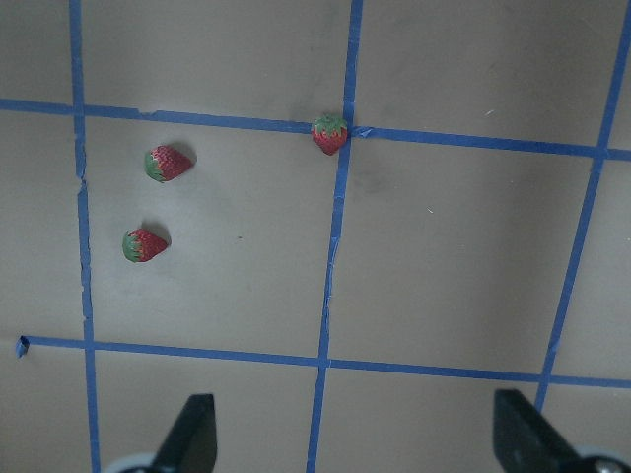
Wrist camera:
Is the spot at pixel [413, 358] set back farther from the camera than the strawberries at [169, 163]?
=> yes
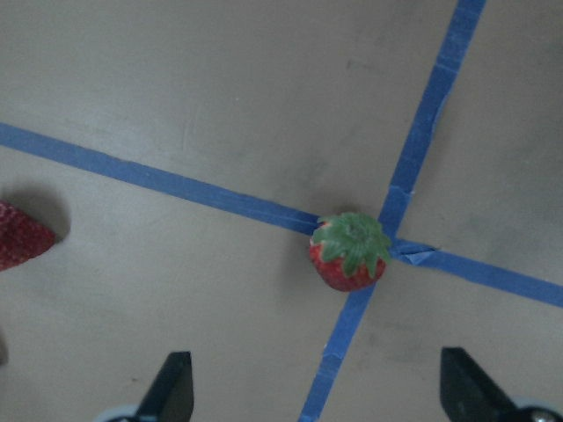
Is the spot at pixel [111, 254] set back farther from the camera than the strawberry at [349, 252]?
=> yes
